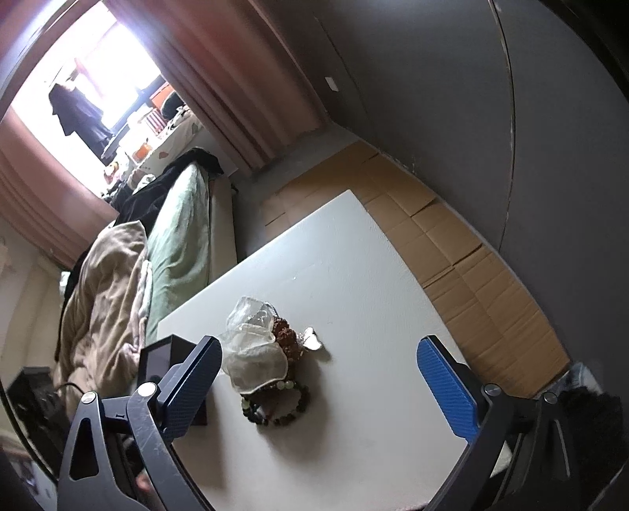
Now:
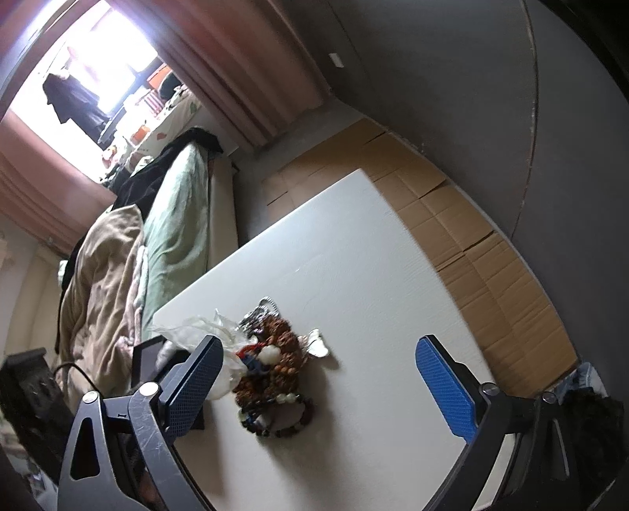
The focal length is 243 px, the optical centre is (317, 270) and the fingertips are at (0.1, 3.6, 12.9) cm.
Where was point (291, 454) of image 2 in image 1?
[288, 442]
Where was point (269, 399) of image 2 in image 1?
[270, 386]
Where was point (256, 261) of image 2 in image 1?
[255, 271]
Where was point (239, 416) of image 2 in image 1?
[241, 406]
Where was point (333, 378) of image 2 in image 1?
[326, 369]
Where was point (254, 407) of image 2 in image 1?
[255, 395]
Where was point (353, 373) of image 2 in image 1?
[346, 365]
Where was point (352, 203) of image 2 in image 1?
[343, 218]
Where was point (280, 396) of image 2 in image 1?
[279, 383]
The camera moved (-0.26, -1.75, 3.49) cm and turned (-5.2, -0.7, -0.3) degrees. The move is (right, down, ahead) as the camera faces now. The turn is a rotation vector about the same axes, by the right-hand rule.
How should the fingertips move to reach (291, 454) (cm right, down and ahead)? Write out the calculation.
In image 1: (288, 442)
Lens distortion: too large to triangulate
Depth ≈ 16.9 cm
Right of the camera ≈ -2.4 cm
Down from the camera ≈ 16.4 cm
From the fingertips = (right, down, depth) − fingertips = (-2.4, 16.4, 16.9) − (0.1, 3.6, 12.9) = (-2.5, 12.8, 4.0) cm
Between the fingers? no
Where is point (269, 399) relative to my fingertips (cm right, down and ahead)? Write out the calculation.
In image 1: (270, 386)
Lens distortion: too large to triangulate
Depth ≈ 17.3 cm
Right of the camera ≈ -3.9 cm
Down from the camera ≈ 10.4 cm
From the fingertips = (right, down, depth) − fingertips = (-3.9, 10.4, 17.3) − (0.1, 3.6, 12.9) = (-4.0, 6.8, 4.4) cm
Between the fingers? no
